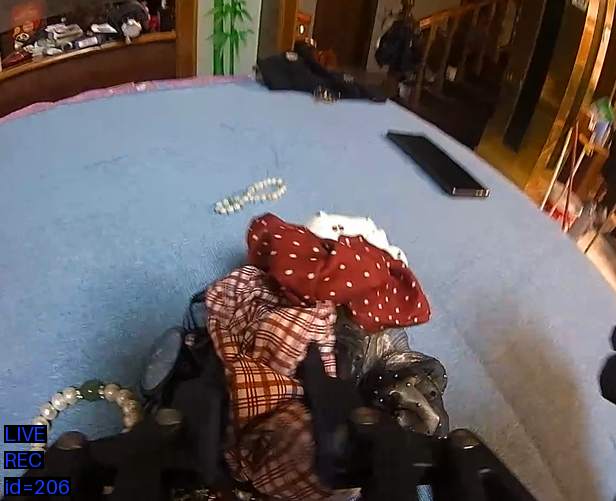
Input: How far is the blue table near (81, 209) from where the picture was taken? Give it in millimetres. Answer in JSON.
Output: {"answer_mm": 239}
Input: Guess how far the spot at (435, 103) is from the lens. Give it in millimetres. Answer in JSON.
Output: {"answer_mm": 2724}
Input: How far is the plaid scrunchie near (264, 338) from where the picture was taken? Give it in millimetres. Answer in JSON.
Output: {"answer_mm": 99}
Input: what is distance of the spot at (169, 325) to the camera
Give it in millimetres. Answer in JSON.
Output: {"answer_mm": 178}
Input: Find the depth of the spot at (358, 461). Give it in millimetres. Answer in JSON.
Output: {"answer_mm": 64}
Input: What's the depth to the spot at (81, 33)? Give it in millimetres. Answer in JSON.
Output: {"answer_mm": 497}
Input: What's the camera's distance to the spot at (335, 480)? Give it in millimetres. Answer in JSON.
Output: {"answer_mm": 61}
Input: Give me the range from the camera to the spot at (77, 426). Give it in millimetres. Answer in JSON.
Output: {"answer_mm": 119}
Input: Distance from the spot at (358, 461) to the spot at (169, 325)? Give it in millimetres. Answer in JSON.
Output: {"answer_mm": 147}
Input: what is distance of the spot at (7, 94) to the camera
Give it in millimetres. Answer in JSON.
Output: {"answer_mm": 440}
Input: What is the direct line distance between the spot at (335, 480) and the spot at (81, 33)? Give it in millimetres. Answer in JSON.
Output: {"answer_mm": 869}
